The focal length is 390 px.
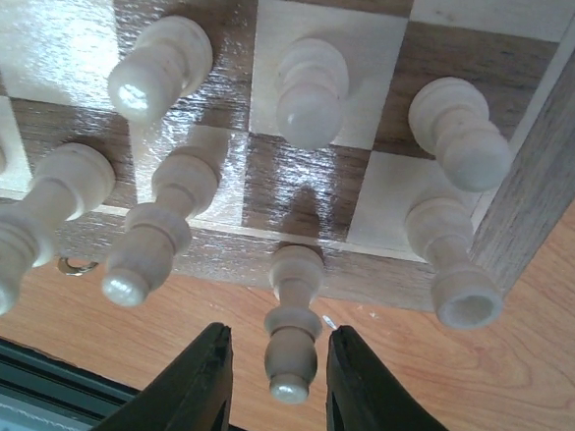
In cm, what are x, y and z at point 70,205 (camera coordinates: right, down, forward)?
(-5.3, -0.2, 9.1)

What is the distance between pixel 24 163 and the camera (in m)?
0.10

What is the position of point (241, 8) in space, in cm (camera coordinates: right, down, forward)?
(-1.0, -4.3, 7.8)

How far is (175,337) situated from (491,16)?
177mm

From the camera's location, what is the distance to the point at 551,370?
7.05 inches

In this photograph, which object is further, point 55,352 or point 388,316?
point 55,352

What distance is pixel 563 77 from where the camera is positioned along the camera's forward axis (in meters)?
0.08

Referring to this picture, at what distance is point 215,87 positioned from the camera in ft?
0.29

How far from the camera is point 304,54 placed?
0.08 metres

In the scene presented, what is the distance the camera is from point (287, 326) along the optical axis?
0.317ft

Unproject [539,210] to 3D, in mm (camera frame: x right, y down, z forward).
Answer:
(65, -1, 101)

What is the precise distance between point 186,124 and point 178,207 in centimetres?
2.2

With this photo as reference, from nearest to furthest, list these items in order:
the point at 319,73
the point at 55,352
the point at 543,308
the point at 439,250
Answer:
the point at 319,73
the point at 439,250
the point at 543,308
the point at 55,352

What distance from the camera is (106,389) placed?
225 mm

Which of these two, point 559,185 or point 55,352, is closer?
point 559,185

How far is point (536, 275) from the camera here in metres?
0.15

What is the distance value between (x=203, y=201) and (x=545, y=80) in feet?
0.27

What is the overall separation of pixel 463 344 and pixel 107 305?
0.536 feet

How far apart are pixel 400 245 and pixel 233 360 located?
0.12 meters

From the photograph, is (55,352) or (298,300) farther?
(55,352)

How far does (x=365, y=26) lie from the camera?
0.255 feet

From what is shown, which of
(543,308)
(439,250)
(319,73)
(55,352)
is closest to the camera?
(319,73)
